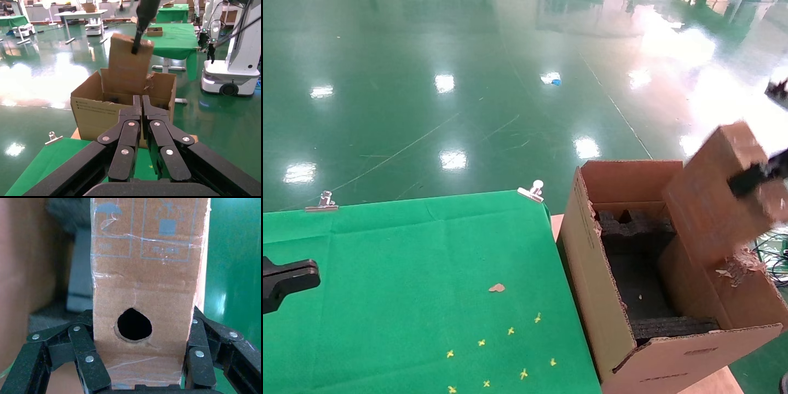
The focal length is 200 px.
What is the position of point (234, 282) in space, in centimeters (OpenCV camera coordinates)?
(27.1, -3.5, 52.0)

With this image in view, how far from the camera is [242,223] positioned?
493 millimetres

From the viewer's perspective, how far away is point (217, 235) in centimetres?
49.6

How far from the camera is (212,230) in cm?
49.3

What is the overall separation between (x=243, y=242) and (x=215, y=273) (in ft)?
0.341

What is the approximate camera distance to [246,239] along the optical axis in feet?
1.644

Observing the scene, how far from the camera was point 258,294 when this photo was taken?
52.9 cm

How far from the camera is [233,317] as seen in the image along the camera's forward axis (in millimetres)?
538

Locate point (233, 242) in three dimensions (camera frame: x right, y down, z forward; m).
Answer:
(0.258, -0.134, 0.501)

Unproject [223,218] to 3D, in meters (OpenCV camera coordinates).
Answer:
(0.227, -0.191, 0.489)

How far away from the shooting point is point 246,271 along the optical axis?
0.516 m

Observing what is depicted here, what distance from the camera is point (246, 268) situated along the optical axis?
1.689ft

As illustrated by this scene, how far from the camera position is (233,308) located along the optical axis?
1.751 feet
